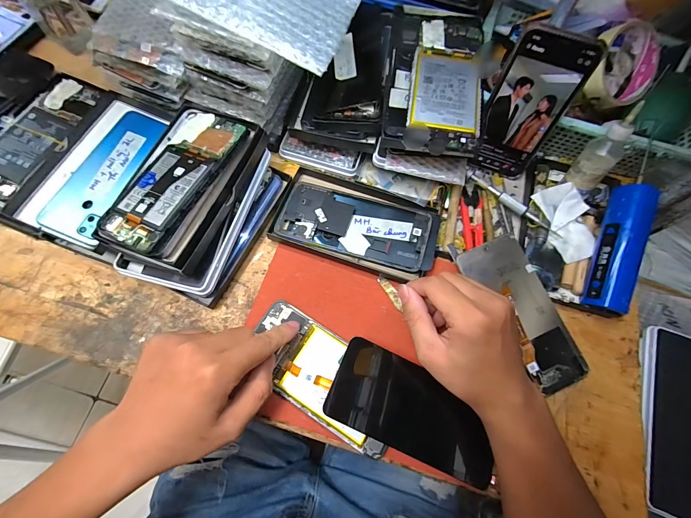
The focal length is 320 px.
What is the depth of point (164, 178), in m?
0.312
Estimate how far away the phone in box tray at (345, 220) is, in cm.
35.9
